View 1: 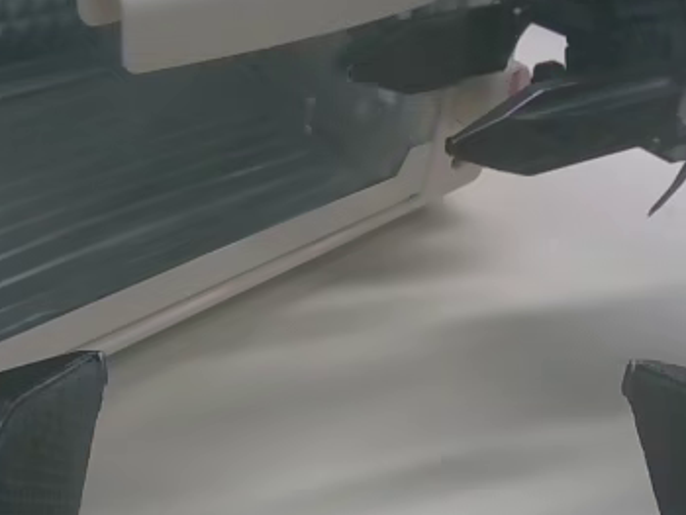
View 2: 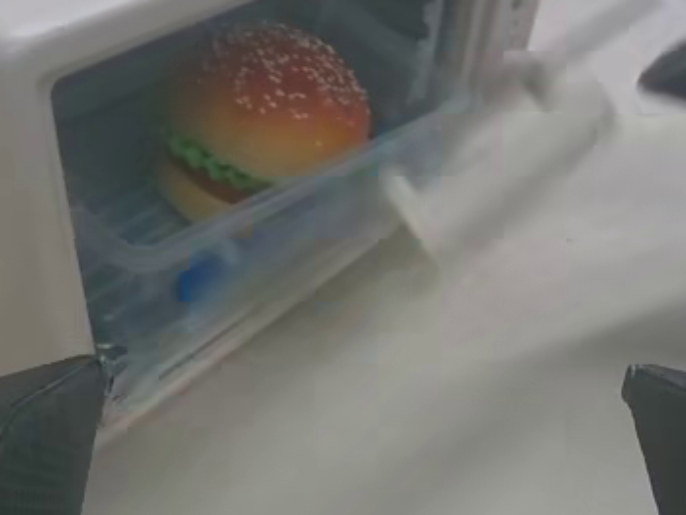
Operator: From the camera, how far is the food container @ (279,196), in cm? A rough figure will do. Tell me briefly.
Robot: Estimated at 29 centimetres.
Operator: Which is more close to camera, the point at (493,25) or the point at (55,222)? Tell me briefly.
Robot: Looks like the point at (55,222).
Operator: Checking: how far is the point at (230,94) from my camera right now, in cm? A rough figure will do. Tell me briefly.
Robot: Around 30 centimetres.
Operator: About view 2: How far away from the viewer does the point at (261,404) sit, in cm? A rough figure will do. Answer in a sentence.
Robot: Its depth is about 33 centimetres.
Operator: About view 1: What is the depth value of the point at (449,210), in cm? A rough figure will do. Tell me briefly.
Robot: Close to 40 centimetres.
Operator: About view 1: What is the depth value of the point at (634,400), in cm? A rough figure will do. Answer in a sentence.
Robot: That's 10 centimetres.
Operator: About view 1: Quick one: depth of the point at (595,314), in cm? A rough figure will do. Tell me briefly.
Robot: 35 centimetres from the camera.
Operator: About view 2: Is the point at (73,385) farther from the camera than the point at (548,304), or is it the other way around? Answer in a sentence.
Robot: The point at (548,304) is more distant.
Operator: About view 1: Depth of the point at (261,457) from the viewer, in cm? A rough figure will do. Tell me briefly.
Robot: Roughly 27 centimetres from the viewpoint.
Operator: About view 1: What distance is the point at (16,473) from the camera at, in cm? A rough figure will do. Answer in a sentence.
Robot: The point at (16,473) sits about 7 centimetres away.
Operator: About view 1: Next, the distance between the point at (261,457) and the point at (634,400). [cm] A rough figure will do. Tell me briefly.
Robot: Around 18 centimetres, point to point.
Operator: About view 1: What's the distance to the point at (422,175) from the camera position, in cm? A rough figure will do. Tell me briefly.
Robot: Roughly 37 centimetres from the viewpoint.
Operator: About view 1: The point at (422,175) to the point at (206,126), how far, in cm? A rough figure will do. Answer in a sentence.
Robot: It's about 11 centimetres.
